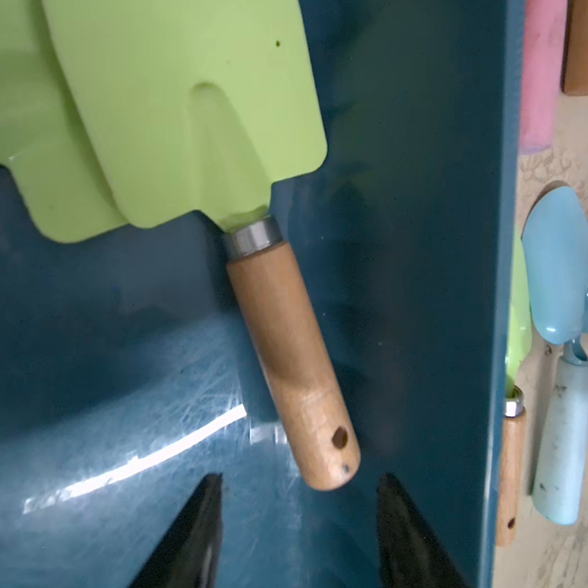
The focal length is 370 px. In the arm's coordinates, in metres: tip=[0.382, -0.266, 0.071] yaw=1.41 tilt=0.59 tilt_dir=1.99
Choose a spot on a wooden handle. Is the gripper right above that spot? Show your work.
Wooden handle: at (291, 362)
Where the gripper would land: (241, 378)
Gap right in the image ≈ 0.010 m
Gap up in the image ≈ 0.012 m
Image right, in the arm's axes = (cos(yaw), sin(yaw)) = (cos(1.41), sin(1.41)) = (0.160, 0.987)
Image up, in the arm's axes = (-sin(yaw), cos(yaw)) = (-0.987, 0.160)
Move = gap right · image right + gap up · image up = 0.010 · (0.160, 0.987) + 0.012 · (-0.987, 0.160) = (-0.010, 0.012) m
Target = tip + move = (0.382, -0.266) + (-0.010, 0.012) = (0.372, -0.254) m
Distance to move = √((-0.010)² + 0.012²) = 0.016 m
Lined up (within 0.02 m)? 0.016 < 0.02, so yes
